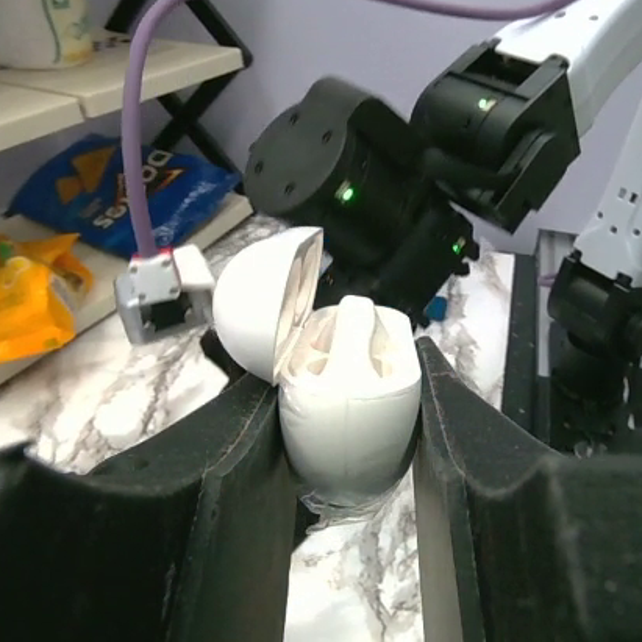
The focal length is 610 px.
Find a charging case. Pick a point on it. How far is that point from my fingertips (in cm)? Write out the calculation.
Where the fingertips would meet: at (357, 351), depth ≈ 14.9 cm
Charging case: at (342, 364), depth ≈ 9.6 cm
Ahead = object depth − fingertip depth = 9.6 − 14.9 = -5.3 cm
Right of the fingertips ≈ 0.0 cm
Down from the fingertips ≈ -0.5 cm
Distance = √(ahead² + right² + down²) = √((-5.3)² + 0.0² + (-0.5)²) = 5.3 cm
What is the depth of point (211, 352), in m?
0.335
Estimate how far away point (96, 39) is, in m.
0.779
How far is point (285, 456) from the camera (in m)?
0.114
